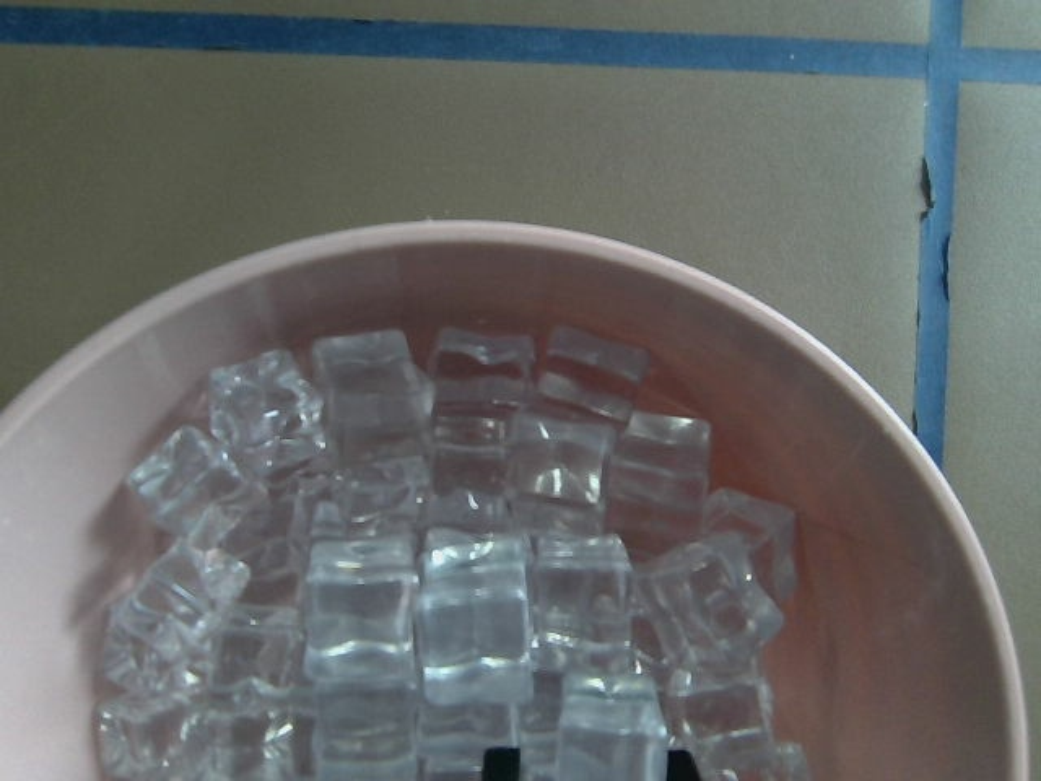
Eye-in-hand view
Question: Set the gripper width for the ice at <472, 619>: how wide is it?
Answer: 2.4 centimeters

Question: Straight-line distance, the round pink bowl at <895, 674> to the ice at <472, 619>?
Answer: 9.1 centimeters

